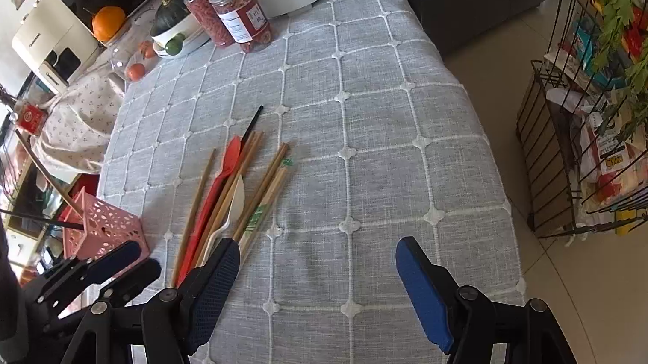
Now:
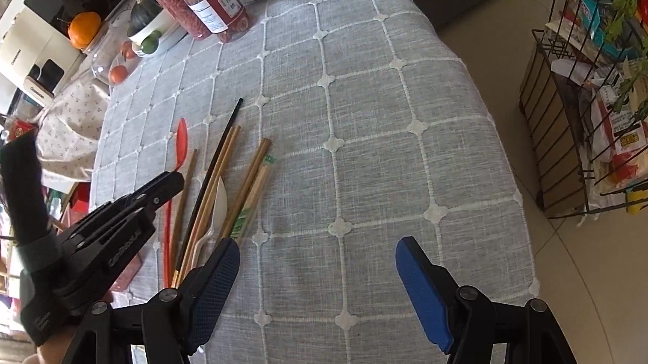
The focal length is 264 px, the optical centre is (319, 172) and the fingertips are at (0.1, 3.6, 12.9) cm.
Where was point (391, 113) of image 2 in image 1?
[399, 128]
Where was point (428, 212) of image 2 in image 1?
[428, 215]
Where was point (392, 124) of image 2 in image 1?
[400, 138]
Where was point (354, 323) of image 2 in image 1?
[359, 311]
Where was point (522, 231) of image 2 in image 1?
[510, 236]
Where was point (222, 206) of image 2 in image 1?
[240, 202]
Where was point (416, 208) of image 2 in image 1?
[417, 211]
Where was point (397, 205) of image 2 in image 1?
[401, 208]
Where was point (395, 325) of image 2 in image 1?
[396, 315]
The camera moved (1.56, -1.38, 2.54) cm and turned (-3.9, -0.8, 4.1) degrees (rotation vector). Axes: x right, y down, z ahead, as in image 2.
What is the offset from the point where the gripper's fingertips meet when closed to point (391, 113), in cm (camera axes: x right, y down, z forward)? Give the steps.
Same point in image 1: (399, 128)
Lens distortion: too large to triangulate
Depth ≈ 20.9 cm
Right of the camera ≈ 6.0 cm
Down from the camera ≈ -5.0 cm
Offset = (right, down, depth) - fingertips = (6.0, -5.0, 20.9) - (0.1, 3.6, 12.9) = (5.9, -8.6, 8.0) cm
Is that point where the fingertips would close? no
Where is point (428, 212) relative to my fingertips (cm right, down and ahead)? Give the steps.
Same point in image 1: (428, 215)
Lens distortion: small
With the camera's turn undone = (428, 215) rotated by (3.9, 0.8, -4.1) degrees = (434, 189)
Shift in y = 189 - 212 = -23 px
Pixels from centre = 189 - 172 = 17 px
Depth = (focal length · move down - pixels from centre · move ahead) / shift = (264 · (-1.38) - 17 · 2.54) / (-23) = (-364.32 - 43.18) / (-23) = -407.5 / (-23) = 17.7 cm
Right of the camera ≈ 7.9 cm
Down from the camera ≈ 2.9 cm
Offset = (right, down, depth) - fingertips = (7.9, 2.9, 17.7) - (0.1, 3.6, 12.9) = (7.8, -0.7, 4.8) cm
Is that point where the fingertips would close? no
